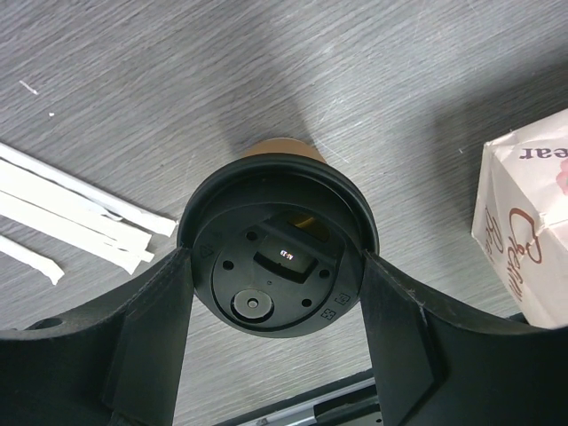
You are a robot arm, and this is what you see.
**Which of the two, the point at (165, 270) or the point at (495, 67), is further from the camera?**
the point at (495, 67)

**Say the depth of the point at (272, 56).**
approx. 20.4 cm

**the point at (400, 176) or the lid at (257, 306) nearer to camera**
the lid at (257, 306)

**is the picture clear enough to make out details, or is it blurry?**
fairly clear, details are visible

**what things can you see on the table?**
a cup with a black lid, white sticks, a pale pink box

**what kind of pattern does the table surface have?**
grey wood grain

